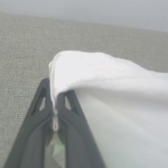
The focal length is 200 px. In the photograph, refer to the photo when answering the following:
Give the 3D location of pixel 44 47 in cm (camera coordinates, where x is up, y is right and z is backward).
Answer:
(5.5, -5.9, -29.7)

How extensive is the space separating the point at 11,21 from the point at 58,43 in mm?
99

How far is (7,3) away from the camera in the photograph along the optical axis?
1.602 ft

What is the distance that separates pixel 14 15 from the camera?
350mm

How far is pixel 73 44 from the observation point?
0.317m

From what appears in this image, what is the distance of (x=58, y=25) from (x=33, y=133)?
308 mm

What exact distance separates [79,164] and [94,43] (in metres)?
0.284

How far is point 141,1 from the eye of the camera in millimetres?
542

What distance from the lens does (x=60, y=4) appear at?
20.29 inches

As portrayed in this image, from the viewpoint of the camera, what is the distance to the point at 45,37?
1.035ft

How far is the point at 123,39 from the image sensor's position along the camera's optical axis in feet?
1.190

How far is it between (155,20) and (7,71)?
49.0 centimetres

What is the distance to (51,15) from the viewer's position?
0.533 m

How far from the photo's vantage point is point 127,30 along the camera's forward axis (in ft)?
1.288

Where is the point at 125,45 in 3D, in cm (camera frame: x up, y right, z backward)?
(6.6, 7.0, -34.8)

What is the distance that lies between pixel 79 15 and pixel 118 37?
0.222 meters

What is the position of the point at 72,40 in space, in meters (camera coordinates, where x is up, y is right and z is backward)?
(0.072, -0.019, -0.326)
